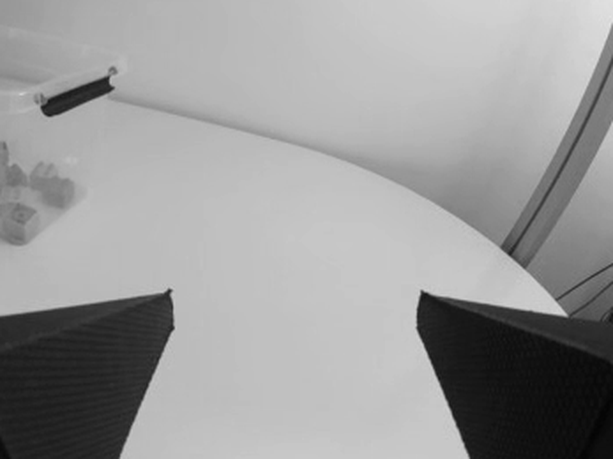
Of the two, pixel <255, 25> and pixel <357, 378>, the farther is pixel <255, 25>.
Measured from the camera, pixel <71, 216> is 0.41 meters away.
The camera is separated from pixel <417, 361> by 0.41 meters.
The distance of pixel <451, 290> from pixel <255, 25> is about 0.56 meters.
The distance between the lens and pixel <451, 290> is 0.53 meters.
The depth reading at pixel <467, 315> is 0.08 meters.
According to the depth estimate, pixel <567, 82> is 0.73 meters from the camera.
